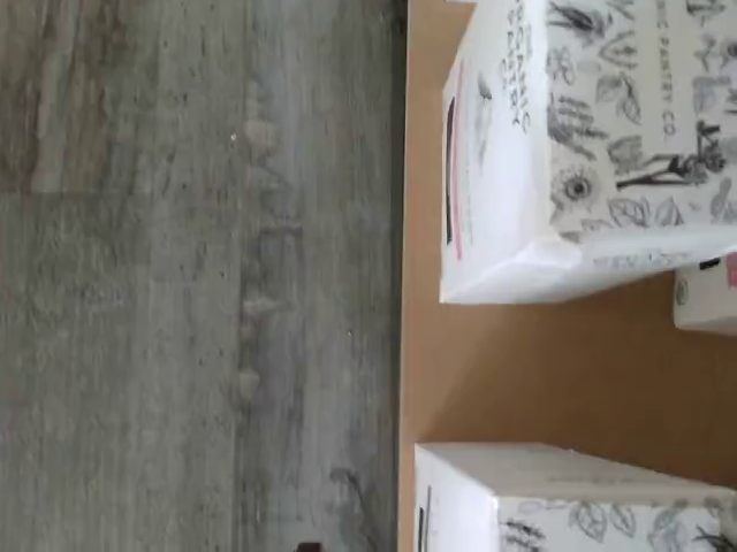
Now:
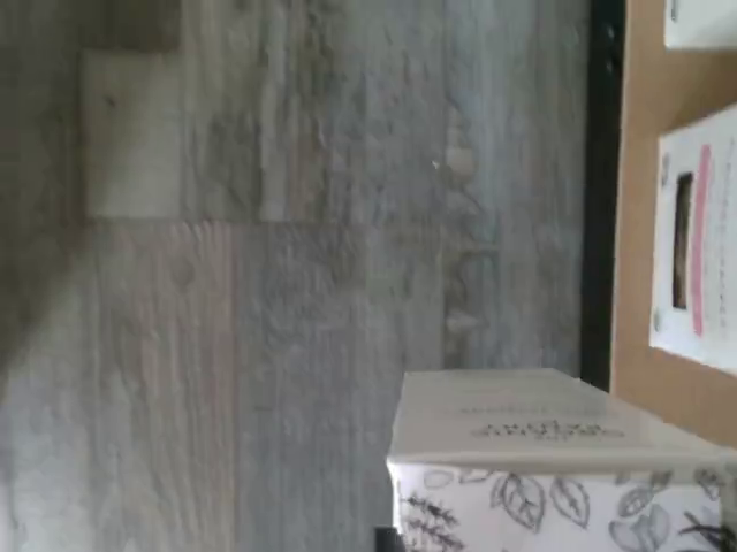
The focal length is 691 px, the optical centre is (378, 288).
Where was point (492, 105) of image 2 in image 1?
[293, 80]
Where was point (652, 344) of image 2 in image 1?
[441, 301]
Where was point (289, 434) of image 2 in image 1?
[49, 434]
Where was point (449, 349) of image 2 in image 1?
[246, 332]
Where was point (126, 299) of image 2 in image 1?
out of view
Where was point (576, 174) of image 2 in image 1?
[383, 150]
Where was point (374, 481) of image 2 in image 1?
[149, 488]
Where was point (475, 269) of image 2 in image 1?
[275, 246]
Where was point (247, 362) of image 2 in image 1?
[4, 348]
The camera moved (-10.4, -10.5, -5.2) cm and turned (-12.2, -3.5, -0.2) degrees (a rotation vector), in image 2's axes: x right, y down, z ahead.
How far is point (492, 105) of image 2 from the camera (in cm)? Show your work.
Same point in image 1: (293, 80)
Lens distortion: small
Without the rotation = (293, 80) rotated by (12.2, 3.5, 0.2) degrees = (331, -93)
Shift in y = -93 − 105 = -198 px
Pixels from centre = -93 − 288 = -381 px
Depth = (focal length × move down − pixels from centre × move ahead) ÷ shift = (691 × (-10.5) − (-381) × (-5.2)) ÷ (-198) = (-7255.5 − 1981.2) ÷ (-198) = -9236.7 ÷ (-198) = 46.7 cm
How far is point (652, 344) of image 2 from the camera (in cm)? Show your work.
Same point in image 1: (441, 301)
Lens distortion: small
Without the rotation = (441, 301) rotated by (12.2, 3.5, 0.2) degrees = (486, 152)
Shift in y = 152 − 344 = -192 px
Pixels from centre = 152 − 288 = -136 px
Depth = (focal length × move down − pixels from centre × move ahead) ÷ shift = (691 × (-10.5) − (-136) × (-5.2)) ÷ (-192) = (-7255.5 − 707.2) ÷ (-192) = -7962.7 ÷ (-192) = 41.5 cm
